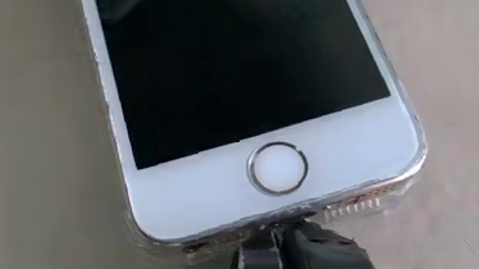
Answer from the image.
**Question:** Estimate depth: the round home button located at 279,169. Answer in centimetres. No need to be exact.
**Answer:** 9

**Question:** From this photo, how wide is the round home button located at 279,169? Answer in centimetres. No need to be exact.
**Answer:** 1

